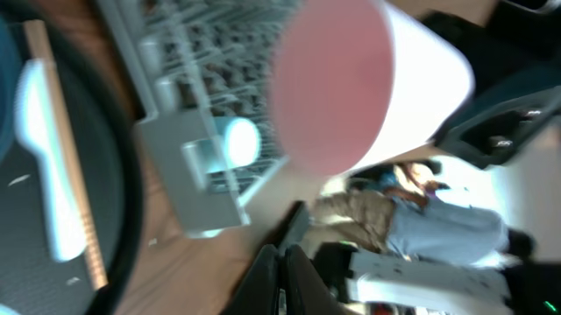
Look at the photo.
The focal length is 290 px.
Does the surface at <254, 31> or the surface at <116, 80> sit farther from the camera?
I'd go with the surface at <254, 31>.
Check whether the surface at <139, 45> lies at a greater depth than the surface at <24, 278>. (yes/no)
yes
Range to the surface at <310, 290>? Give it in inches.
Looks like 2.5 inches.
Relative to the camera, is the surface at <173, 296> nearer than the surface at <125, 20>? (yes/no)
no
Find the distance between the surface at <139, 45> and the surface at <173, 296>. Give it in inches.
Looks like 11.3 inches.
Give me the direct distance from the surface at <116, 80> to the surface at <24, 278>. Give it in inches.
That's roughly 7.8 inches.
